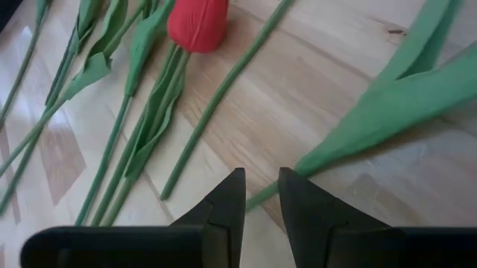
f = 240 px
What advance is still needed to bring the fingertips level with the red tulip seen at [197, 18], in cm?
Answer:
5.4 cm
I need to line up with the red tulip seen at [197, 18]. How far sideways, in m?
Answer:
0.034 m to the left
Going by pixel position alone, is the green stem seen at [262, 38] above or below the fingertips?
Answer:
above
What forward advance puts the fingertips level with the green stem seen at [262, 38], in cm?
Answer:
5.8 cm
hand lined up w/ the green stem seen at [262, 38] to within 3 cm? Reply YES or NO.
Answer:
NO
